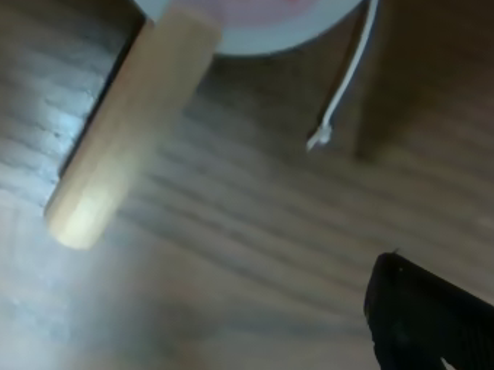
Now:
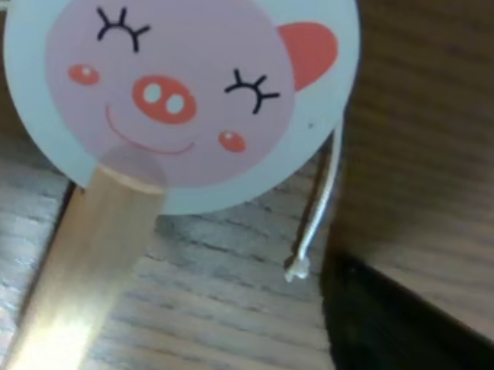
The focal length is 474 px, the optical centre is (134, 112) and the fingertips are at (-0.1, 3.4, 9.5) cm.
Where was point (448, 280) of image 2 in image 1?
[448, 162]
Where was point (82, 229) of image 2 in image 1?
[146, 62]
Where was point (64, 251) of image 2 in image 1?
[128, 82]
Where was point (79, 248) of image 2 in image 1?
[142, 79]
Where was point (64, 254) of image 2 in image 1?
[127, 85]
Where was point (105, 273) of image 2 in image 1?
[159, 105]
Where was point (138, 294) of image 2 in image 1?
[172, 154]
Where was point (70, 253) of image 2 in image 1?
[133, 83]
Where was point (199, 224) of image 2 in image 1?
[238, 87]
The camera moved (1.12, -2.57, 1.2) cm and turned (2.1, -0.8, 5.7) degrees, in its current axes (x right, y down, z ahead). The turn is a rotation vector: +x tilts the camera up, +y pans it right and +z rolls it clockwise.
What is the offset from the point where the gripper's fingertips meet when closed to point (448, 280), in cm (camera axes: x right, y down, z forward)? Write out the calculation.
Match in image 1: (448, 162)
Lens distortion: small
Without the rotation = (448, 162) rotated by (-2.1, 0.8, -5.7) degrees = (463, 148)
Disparity in y = 148 − 280 = -132 px
Pixels from centre = 148 − 112 = 36 px
Depth = (focal length × move down − pixels from centre × move ahead) ÷ disparity = (474 × (-2.57) − 36 × 1.2) ÷ (-132) = (-1218.18 − 43.2) ÷ (-132) = -1261.38 ÷ (-132) = 9.6 cm
Right of the camera = (x − centre x) × depth ÷ focal length = (448 − 134) × 9.6 ÷ 474 = 6.4 cm
Down from the camera = (y − centre y) × depth ÷ focal length = (280 − 112) × 9.6 ÷ 474 = 3.4 cm
From the fingertips = (right, down, depth) − fingertips = (6.4, 3.4, 9.6) − (-0.1, 3.4, 9.5) = (6.5, 0.0, 0.1) cm
Between the fingers? no
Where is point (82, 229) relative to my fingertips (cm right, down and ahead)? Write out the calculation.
Match in image 1: (146, 62)
Lens distortion: small
Without the rotation = (146, 62) rotated by (-2.1, 0.8, -5.7) degrees = (148, 78)
Disparity in y = 78 − 229 = -151 px
Pixels from centre = 78 − 112 = -34 px
Depth = (focal length × move down − pixels from centre × move ahead) ÷ disparity = (474 × (-2.57) − (-34) × 1.2) ÷ (-151) = (-1218.18 − (-40.8)) ÷ (-151) = -1177.38 ÷ (-151) = 7.8 cm
Right of the camera = (x − centre x) × depth ÷ focal length = (82 − 134) × 7.8 ÷ 474 = -0.9 cm
Down from the camera = (y − centre y) × depth ÷ focal length = (229 − 112) × 7.8 ÷ 474 = 1.9 cm
From the fingertips = (right, down, depth) − fingertips = (-0.9, 1.9, 7.8) − (-0.1, 3.4, 9.5) = (-0.8, -1.5, -1.7) cm
Between the fingers? no
